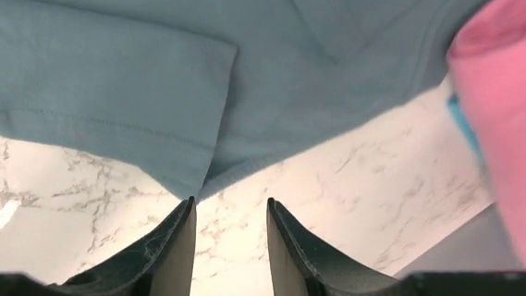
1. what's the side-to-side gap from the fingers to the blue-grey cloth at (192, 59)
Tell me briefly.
Just about 22 mm left.
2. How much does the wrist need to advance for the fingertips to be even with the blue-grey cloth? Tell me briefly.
Something like 101 mm.
